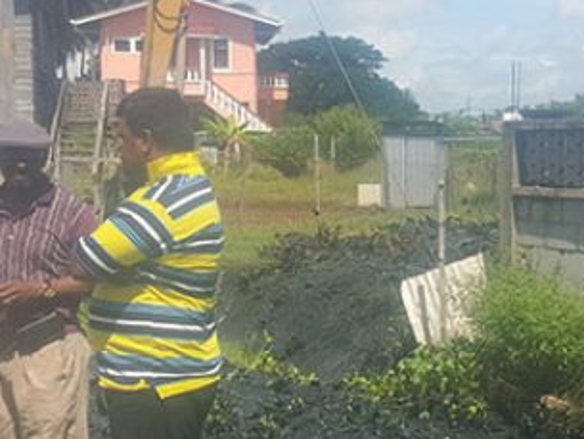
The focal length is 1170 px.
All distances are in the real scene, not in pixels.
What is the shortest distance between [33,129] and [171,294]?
3.81 ft

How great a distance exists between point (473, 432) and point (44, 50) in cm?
1954

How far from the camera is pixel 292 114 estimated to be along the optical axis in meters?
52.3

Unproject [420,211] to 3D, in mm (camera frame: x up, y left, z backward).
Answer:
(134, -2314, -21438)

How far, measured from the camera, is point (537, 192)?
8.20 meters

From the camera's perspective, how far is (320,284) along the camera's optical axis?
11660 millimetres

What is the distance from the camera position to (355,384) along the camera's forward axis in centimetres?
826

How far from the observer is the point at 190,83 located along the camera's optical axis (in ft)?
135

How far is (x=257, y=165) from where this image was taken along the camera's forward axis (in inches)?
1252

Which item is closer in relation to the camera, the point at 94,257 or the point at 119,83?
the point at 94,257

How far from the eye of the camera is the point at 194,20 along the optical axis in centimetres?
4213

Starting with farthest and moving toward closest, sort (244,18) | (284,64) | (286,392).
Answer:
(284,64) → (244,18) → (286,392)

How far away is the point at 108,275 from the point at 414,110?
52178 mm

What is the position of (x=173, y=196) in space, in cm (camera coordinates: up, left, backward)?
(7, 38, -378)

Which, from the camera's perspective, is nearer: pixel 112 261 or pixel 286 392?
pixel 112 261

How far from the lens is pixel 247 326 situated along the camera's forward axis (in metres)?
11.4

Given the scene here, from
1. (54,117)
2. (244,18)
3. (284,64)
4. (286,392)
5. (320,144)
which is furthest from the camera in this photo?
(284,64)

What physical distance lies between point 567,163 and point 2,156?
462 centimetres

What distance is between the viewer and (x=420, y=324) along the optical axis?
8364mm

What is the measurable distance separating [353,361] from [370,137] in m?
24.9

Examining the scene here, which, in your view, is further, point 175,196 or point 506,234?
point 506,234

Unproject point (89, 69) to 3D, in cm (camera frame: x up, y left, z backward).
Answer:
(562, 765, -4402)

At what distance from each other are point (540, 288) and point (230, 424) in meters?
2.13
